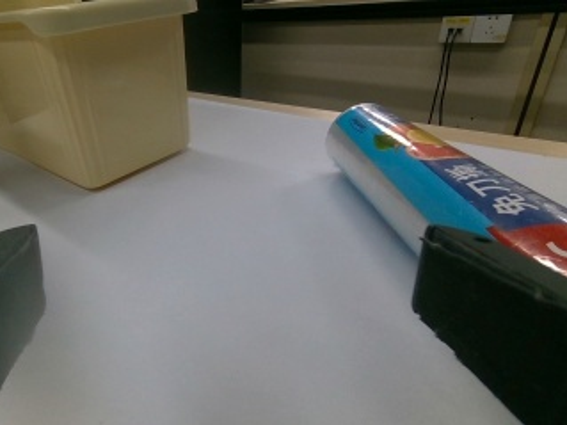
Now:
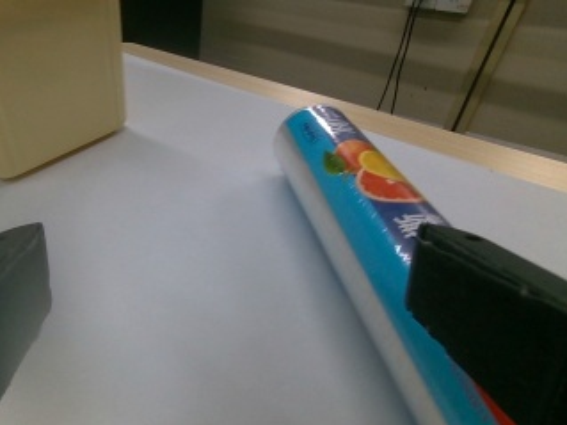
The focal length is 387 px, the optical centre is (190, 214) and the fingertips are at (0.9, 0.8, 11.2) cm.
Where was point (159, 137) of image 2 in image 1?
[219, 153]
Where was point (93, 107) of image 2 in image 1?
[163, 128]
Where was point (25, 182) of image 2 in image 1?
[109, 191]
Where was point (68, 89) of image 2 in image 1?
[144, 112]
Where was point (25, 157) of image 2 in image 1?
[110, 169]
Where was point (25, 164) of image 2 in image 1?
[110, 175]
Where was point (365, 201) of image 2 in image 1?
[420, 162]
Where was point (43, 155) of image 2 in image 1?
[123, 169]
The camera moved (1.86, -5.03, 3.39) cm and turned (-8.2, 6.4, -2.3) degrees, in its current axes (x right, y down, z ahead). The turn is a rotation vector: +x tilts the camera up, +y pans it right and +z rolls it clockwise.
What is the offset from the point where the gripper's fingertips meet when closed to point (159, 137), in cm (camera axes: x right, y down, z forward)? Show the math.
In image 1: (219, 153)
Lens distortion: small
With the camera's turn undone = (219, 153) rotated by (8.2, -6.4, 2.3) degrees = (180, 95)
Shift in y = 95 - 137 = -42 px
Pixels from centre = 95 - 214 = -119 px
Depth = (focal length * move down - pixels from centre * move ahead) / shift = (387 * (-5.03) - (-119) * 3.39) / (-42) = (-1946.61 - (-403.41)) / (-42) = -1543.2 / (-42) = 36.7 cm
Right of the camera = (x - centre x) * depth / focal length = (159 - 190) * 36.7 / 387 = -2.9 cm
Down from the camera = (y - centre y) * depth / focal length = (137 - 214) * 36.7 / 387 = -7.3 cm
From the fingertips = (right, down, depth) - fingertips = (-2.9, -7.3, 36.7) - (0.9, 0.8, 11.2) = (-3.8, -8.1, 25.5) cm
Between the fingers? no
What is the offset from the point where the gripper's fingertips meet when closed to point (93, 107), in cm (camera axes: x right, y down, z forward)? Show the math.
In image 1: (163, 128)
Lens distortion: small
With the camera's turn undone = (163, 128) rotated by (8.2, -6.4, 2.3) degrees = (122, 64)
Shift in y = 64 - 107 = -43 px
Pixels from centre = 64 - 214 = -150 px
Depth = (focal length * move down - pixels from centre * move ahead) / shift = (387 * (-5.03) - (-150) * 3.39) / (-43) = (-1946.61 - (-508.5)) / (-43) = -1438.11 / (-43) = 33.4 cm
Right of the camera = (x - centre x) * depth / focal length = (93 - 190) * 33.4 / 387 = -8.4 cm
Down from the camera = (y - centre y) * depth / focal length = (107 - 214) * 33.4 / 387 = -9.2 cm
From the fingertips = (right, down, depth) - fingertips = (-8.4, -9.2, 33.4) - (0.9, 0.8, 11.2) = (-9.3, -10.0, 22.2) cm
Between the fingers? no
